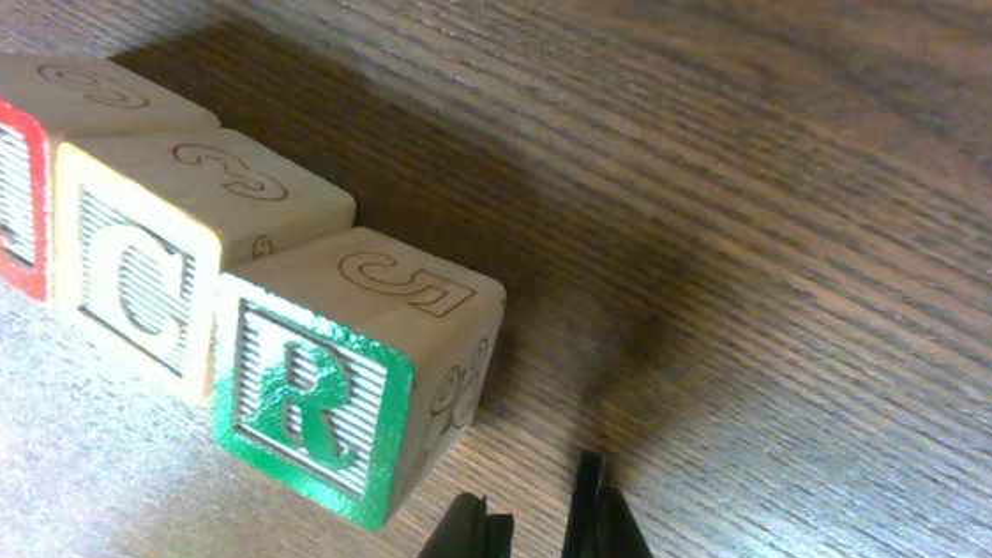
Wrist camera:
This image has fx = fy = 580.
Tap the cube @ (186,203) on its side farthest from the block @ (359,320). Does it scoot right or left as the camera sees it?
right
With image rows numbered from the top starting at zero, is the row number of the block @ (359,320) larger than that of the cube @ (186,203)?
yes
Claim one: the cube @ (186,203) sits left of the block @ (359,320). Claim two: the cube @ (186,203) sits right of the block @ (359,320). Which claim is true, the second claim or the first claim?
the first claim
